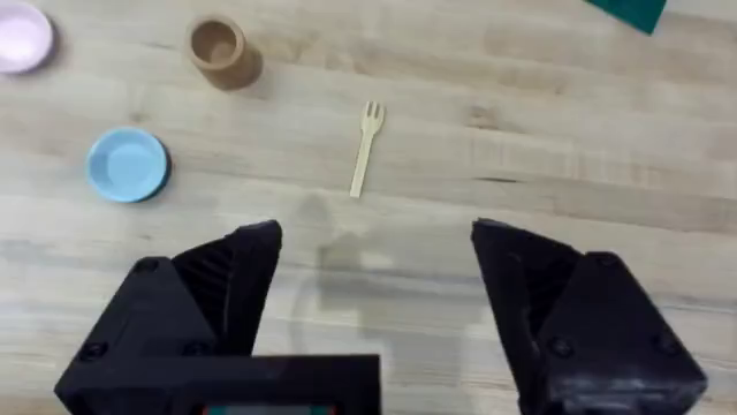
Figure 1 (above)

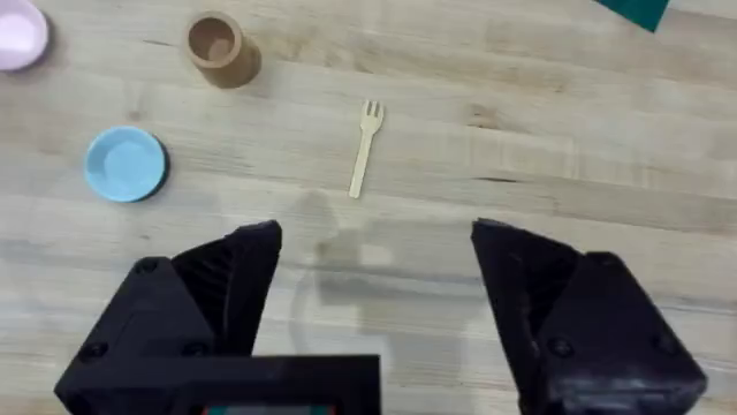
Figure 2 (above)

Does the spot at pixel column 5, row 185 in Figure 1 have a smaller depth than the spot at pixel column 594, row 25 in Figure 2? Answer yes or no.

yes

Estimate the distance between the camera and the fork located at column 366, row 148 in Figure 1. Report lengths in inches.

18.5 in

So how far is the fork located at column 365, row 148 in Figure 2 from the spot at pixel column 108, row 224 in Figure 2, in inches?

11.1 in

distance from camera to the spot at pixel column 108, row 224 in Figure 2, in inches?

17.3 in

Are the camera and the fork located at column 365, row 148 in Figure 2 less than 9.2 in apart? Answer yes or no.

no

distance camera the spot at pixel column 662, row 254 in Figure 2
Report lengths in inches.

19.4 in

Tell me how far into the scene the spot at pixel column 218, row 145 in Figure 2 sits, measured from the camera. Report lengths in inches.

18.0 in

